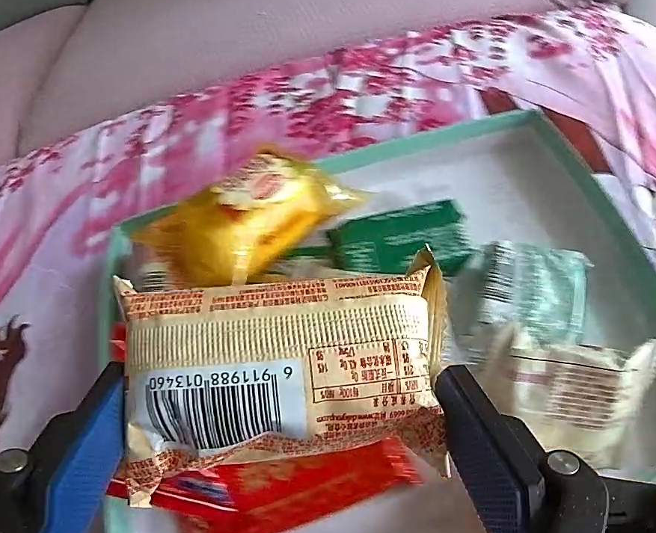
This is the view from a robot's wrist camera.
What's the range from the camera to point (365, 294), in cm?
=> 11.0 cm
i need the depth for point (476, 158)
Answer in cm.
=> 29.5 cm
distance camera point (520, 86)
Answer in cm.
=> 33.6 cm
Say whether point (372, 406) sits closer to the lens than point (636, 376) does. (yes/no)
=> yes
